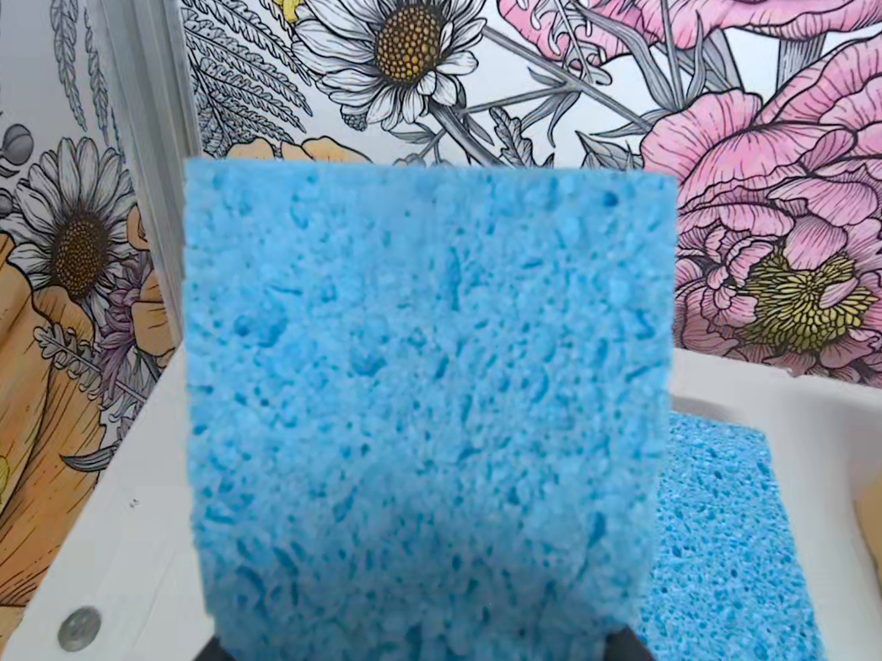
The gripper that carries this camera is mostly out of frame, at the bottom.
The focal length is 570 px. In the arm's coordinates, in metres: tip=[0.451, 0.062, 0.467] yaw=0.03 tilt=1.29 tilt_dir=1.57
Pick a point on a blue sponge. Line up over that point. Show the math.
Blue sponge: pixel (431, 318)
Going straight down, the gripper lands at: (420, 655)
Gap right in the image ≈ -0.004 m
Gap up in the image ≈ 0.018 m
Image right, in the arm's axes = (cos(yaw), sin(yaw)) = (cos(0.03), sin(0.03)) = (1.000, 0.030)
Image up, in the arm's axes = (-sin(yaw), cos(yaw)) = (-0.030, 1.000)
Move = gap right * image right + gap up * image up = -0.004 * (1.000, 0.030) + 0.018 * (-0.030, 1.000) = (-0.005, 0.018) m
New position = tip + move = (0.451, 0.062) + (-0.005, 0.018) = (0.446, 0.080) m
Distance to move = sqrt((-0.005)^2 + 0.018^2) = 0.019 m
Lined up already (within 0.02 m)? 0.019 < 0.02, so yes
